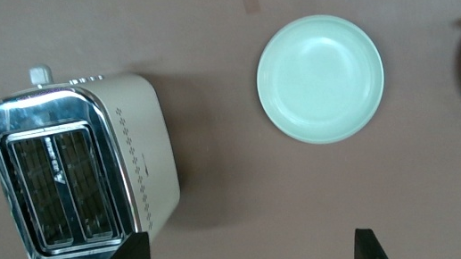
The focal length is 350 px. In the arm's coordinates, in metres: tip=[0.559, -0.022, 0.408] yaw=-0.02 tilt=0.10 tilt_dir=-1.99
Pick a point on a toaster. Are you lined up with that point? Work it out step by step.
Toaster: at (80, 146)
Spot straight below the gripper: (280, 99)
Gap right in the picture ~ -0.238 m
Gap up in the picture ~ -0.028 m
Picture right, in the arm's axes = (cos(yaw), sin(yaw)) = (cos(-0.02), sin(-0.02)) = (1.000, -0.020)
Picture up, in the arm's axes = (-sin(yaw), cos(yaw)) = (0.020, 1.000)
Move = gap right * picture right + gap up * picture up = -0.238 * (1.000, -0.020) + (-0.028) * (0.020, 1.000) = (-0.239, -0.023) m
Goal = tip + move = (0.559, -0.022) + (-0.239, -0.023) = (0.320, -0.045) m
Length of the move = sqrt((-0.239)**2 + (-0.023)**2) = 0.240 m
Lined up (within 0.02 m)? 0.240 >= 0.02, so no
